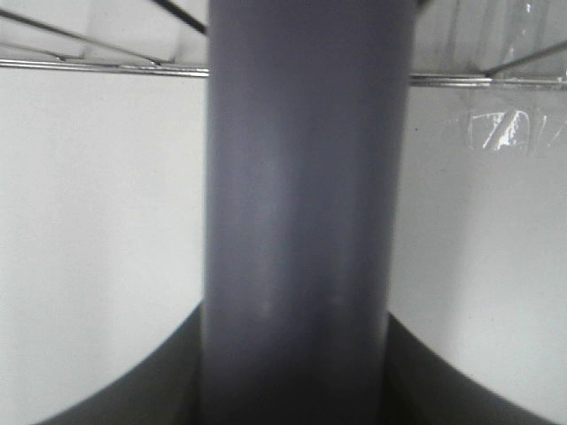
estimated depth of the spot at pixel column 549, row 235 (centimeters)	15.9
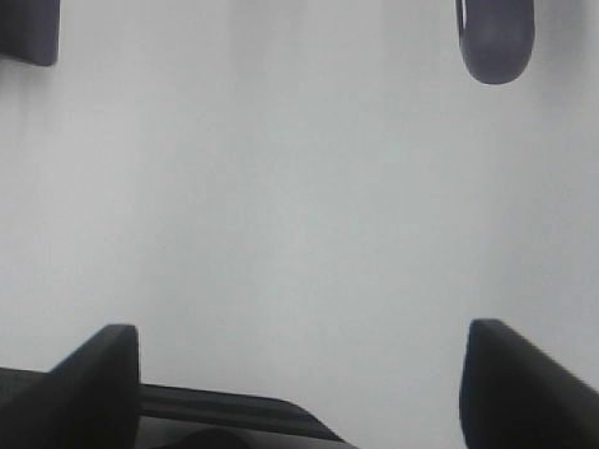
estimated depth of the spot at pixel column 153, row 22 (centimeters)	41.3
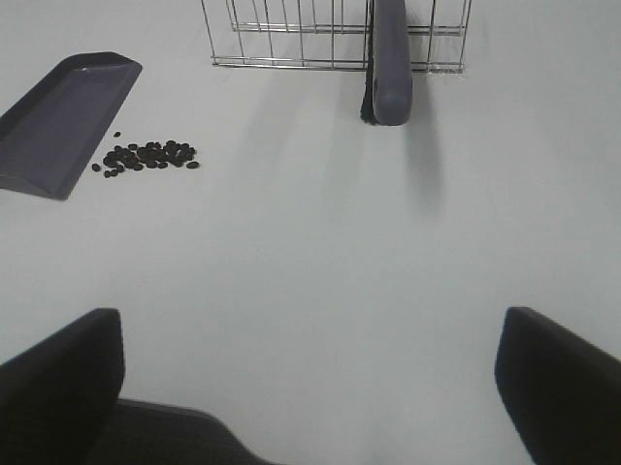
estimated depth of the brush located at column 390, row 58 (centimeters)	35.2
